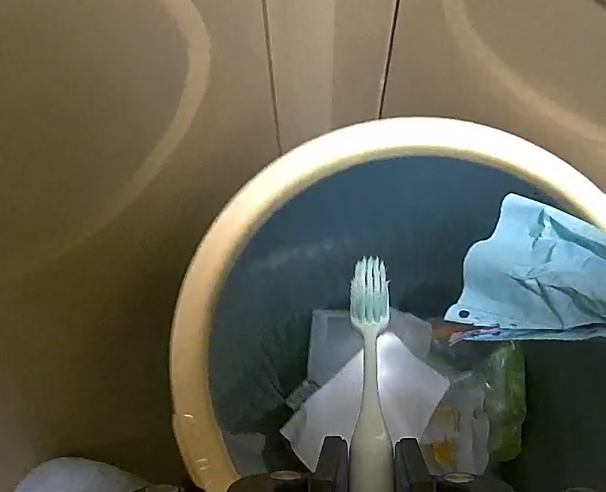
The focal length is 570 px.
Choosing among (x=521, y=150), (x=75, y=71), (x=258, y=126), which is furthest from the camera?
(x=258, y=126)

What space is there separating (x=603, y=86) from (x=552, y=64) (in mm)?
33

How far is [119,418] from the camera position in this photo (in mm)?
393

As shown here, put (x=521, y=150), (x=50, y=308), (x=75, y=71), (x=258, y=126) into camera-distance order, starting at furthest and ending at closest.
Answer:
(x=258, y=126) > (x=521, y=150) > (x=50, y=308) > (x=75, y=71)

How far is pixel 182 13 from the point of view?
250 mm

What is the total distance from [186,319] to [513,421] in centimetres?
28.7

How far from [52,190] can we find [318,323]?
289 millimetres

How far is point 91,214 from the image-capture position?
0.885 ft

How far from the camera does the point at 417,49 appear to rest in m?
0.366

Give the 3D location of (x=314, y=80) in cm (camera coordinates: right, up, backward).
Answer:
(0.6, 12.6, -42.0)

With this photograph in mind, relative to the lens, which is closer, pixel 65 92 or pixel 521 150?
pixel 65 92

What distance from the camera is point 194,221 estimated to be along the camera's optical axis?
37.2 centimetres

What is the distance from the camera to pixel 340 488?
104 mm

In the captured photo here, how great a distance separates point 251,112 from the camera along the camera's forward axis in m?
0.367

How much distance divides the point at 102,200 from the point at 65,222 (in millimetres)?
26

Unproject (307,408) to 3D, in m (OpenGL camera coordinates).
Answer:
(0.002, -0.138, -0.469)

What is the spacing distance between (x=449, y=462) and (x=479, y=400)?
0.187ft

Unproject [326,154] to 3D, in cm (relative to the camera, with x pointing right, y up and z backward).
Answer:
(1.3, 5.3, -32.3)

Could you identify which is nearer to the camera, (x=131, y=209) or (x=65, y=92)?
(x=65, y=92)

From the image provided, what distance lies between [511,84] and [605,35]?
85mm

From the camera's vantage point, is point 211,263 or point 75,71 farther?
point 211,263

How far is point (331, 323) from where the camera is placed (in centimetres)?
47.9

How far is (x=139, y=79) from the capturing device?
0.822 feet
